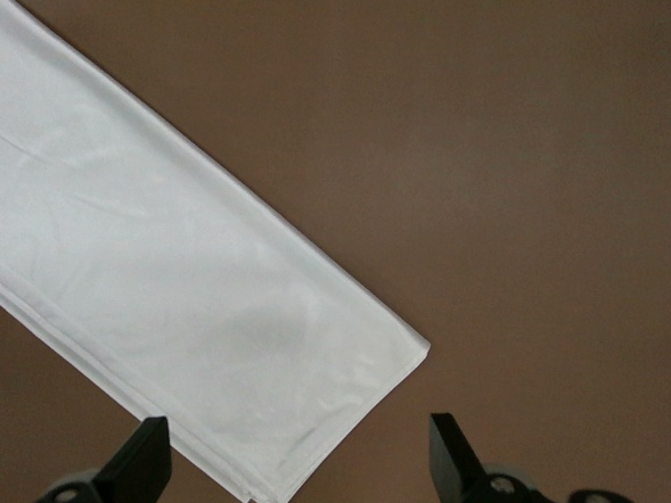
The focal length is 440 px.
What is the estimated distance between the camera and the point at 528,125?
0.604 meters

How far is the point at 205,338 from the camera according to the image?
640mm

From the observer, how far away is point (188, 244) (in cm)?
62.8

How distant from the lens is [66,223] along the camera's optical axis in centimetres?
63.1

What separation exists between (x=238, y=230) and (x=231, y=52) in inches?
9.66

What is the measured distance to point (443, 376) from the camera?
0.633m

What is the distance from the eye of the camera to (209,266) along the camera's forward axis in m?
0.629

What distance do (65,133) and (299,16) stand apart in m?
0.368

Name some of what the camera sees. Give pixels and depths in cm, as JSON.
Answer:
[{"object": "cloth", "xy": [301, 445], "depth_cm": 64.3}]

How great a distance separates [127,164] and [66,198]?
10.2 centimetres

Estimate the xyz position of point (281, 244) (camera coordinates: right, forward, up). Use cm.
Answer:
(-7.6, 62.5, 1.0)

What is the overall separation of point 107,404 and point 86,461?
10.2cm

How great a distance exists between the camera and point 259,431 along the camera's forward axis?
643mm

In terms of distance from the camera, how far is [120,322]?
0.641m

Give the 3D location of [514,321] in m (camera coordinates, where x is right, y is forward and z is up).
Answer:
(0.253, 0.624, -0.100)
